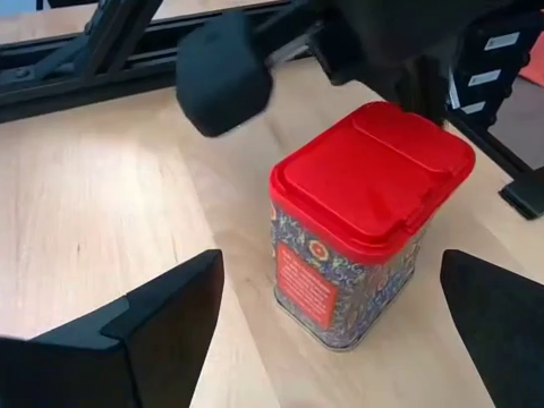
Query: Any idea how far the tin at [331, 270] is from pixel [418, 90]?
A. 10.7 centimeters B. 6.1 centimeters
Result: A.
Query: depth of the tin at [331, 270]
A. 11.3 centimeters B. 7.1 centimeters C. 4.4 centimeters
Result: A.
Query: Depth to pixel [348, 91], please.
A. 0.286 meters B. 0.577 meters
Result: A.
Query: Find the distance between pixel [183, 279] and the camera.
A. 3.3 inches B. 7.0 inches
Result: A.
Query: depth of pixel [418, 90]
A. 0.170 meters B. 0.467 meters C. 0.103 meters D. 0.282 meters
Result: A.
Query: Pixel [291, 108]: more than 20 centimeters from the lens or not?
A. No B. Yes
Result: B.
